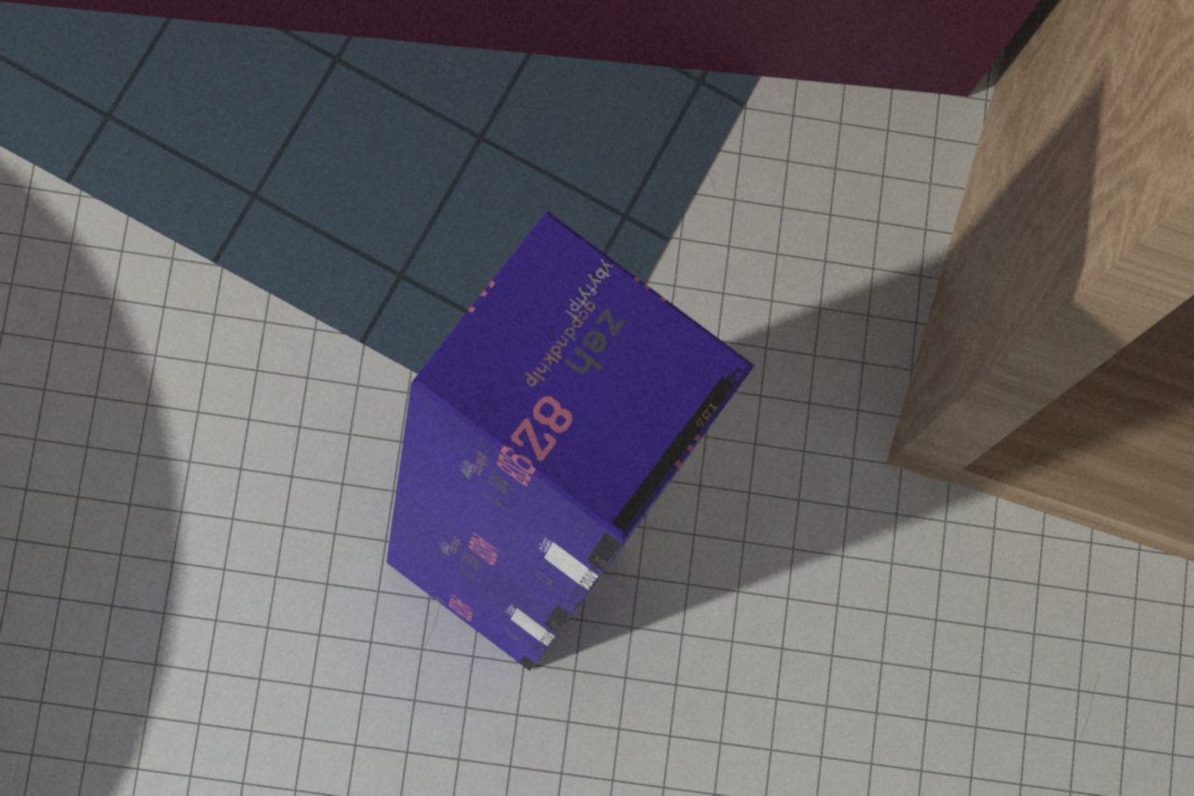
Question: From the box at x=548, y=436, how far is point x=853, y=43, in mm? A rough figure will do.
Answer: 232 mm.

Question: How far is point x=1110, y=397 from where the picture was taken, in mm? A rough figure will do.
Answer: 603 mm.

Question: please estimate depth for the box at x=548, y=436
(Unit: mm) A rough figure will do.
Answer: 401 mm.

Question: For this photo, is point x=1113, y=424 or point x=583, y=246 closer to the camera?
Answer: Point x=583, y=246.

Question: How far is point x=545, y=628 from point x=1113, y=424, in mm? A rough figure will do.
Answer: 164 mm.

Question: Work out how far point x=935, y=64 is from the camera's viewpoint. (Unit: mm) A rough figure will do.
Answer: 612 mm.

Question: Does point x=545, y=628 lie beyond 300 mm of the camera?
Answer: Yes.

